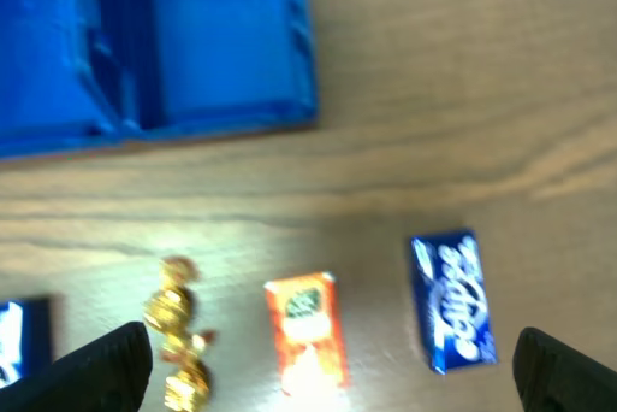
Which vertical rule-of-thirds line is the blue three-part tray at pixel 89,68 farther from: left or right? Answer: right
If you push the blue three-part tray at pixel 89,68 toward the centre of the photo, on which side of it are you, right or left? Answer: left
